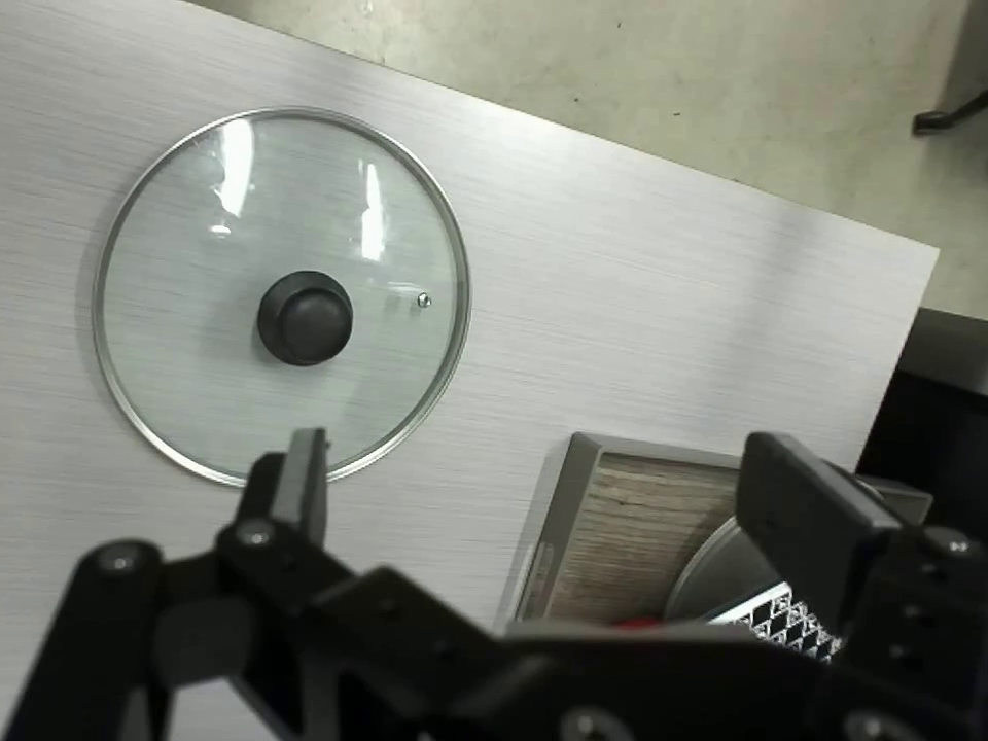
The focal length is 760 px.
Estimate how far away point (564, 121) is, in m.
1.69
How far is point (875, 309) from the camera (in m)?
0.66
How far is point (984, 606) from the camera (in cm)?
9.5
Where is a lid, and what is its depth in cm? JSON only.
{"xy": [284, 279], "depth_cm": 46.2}
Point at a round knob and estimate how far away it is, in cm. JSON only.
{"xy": [307, 315], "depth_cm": 45.2}
